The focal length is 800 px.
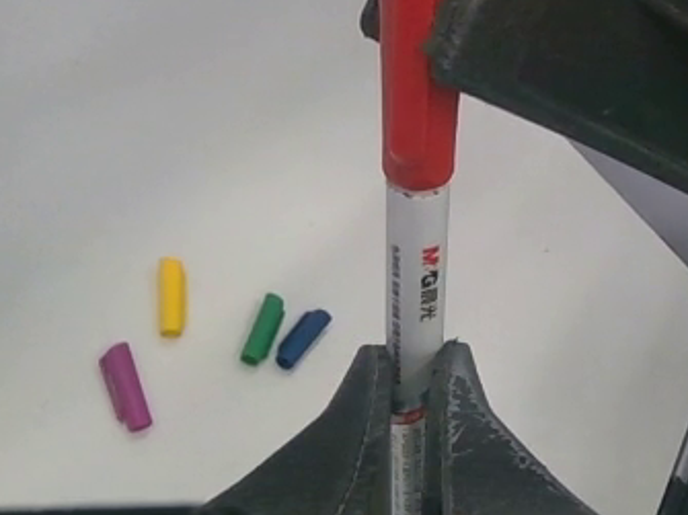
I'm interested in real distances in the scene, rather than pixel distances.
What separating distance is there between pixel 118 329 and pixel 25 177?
9.3 cm

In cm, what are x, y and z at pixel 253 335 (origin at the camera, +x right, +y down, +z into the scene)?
(-4.6, 4.1, 43.6)

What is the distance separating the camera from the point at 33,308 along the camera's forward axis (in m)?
0.397

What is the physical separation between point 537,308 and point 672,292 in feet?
0.577

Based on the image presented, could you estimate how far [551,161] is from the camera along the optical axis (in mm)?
672

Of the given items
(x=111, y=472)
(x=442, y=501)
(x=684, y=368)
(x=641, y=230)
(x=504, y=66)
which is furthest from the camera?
(x=641, y=230)

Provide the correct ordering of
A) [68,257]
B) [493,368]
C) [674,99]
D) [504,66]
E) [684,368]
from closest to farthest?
[504,66]
[674,99]
[68,257]
[493,368]
[684,368]

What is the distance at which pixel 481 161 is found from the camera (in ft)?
2.042

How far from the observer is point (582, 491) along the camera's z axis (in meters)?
0.499

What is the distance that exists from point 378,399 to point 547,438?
0.426 metres

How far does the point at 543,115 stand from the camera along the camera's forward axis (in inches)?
4.38

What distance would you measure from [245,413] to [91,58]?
0.230m

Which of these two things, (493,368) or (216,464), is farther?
(493,368)

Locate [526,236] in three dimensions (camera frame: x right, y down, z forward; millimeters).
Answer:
(141, -16, 602)

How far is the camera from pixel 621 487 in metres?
0.518

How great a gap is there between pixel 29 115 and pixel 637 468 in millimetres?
438

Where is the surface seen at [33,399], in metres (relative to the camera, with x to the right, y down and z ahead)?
(-0.134, 0.062, 0.376)

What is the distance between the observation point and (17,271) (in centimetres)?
40.2

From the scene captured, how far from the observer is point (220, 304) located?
445 millimetres

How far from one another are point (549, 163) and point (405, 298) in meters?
0.570

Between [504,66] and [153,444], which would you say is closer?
[504,66]

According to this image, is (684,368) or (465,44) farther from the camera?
(684,368)

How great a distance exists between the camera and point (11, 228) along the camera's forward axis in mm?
412
